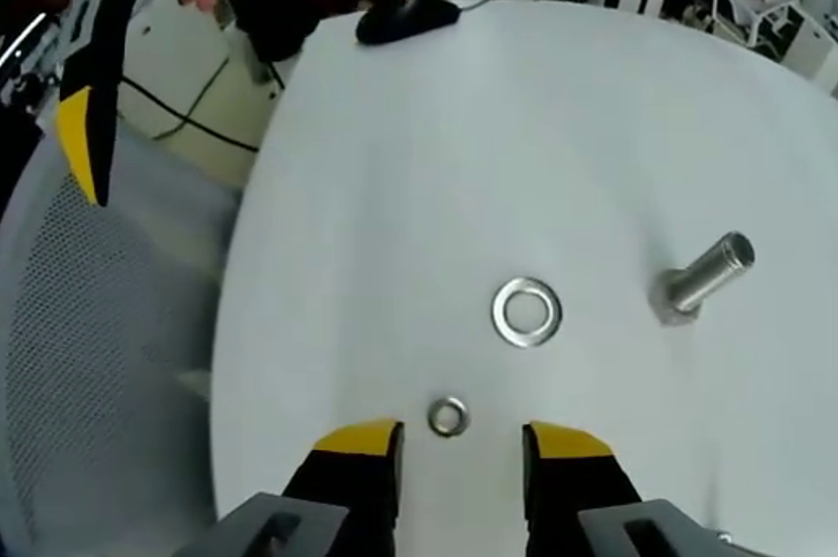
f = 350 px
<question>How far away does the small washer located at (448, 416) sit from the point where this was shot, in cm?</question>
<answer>The small washer located at (448, 416) sits about 15.1 centimetres away.</answer>
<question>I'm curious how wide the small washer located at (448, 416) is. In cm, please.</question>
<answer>I'd say 1.9 centimetres.</answer>
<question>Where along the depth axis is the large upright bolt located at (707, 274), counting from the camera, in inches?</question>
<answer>The large upright bolt located at (707, 274) sits about 4.8 inches away.</answer>
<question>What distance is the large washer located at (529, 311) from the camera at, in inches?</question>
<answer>Depth: 6.6 inches.</answer>
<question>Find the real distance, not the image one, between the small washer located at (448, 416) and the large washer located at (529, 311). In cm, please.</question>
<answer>~6.5 centimetres</answer>
